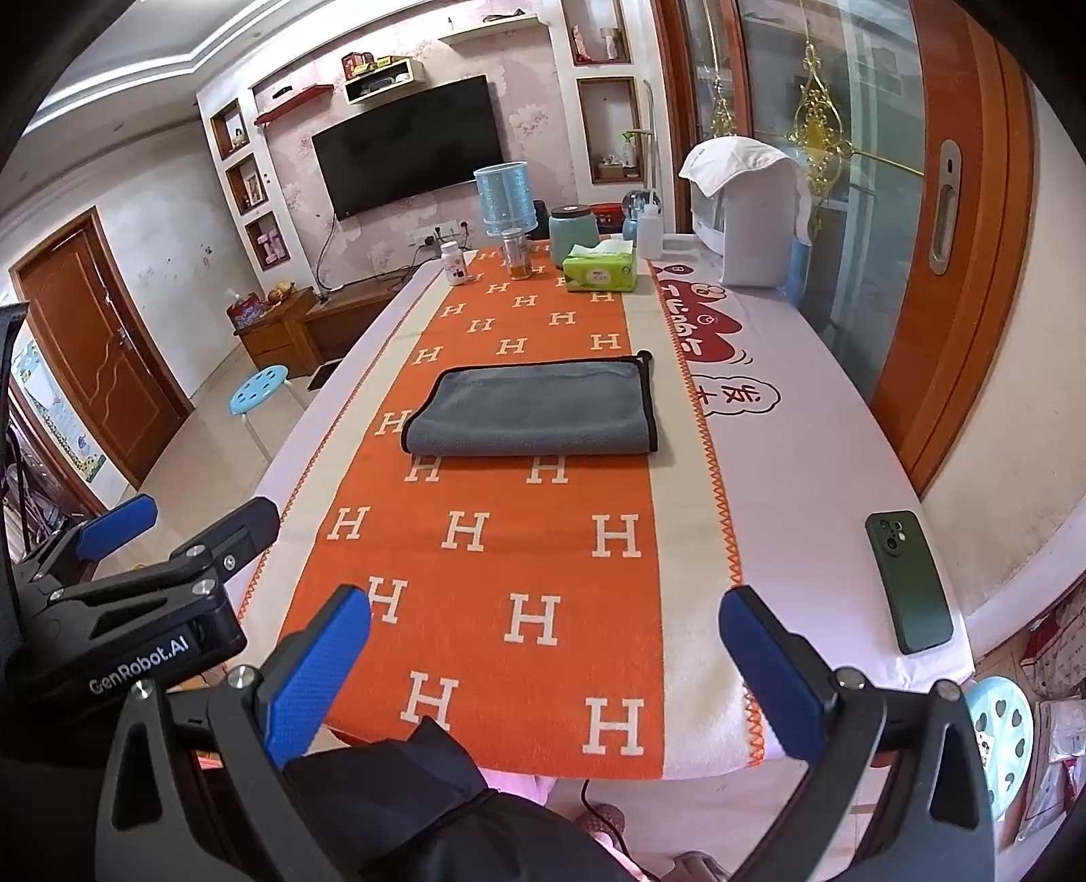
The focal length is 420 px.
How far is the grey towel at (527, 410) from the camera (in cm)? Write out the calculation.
Actual span ≈ 29.7 cm
Endpoints: (408, 419), (651, 401)
Span in the image = √((651 − 408)² + (419 − 401)²) = 244 px
Distance from the camera = focal length × actual span / span in the image = 420 × 29.7 / 244 = 51.1 cm
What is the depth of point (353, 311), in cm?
216.3
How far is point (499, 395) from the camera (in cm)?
53.7
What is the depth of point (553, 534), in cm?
39.2
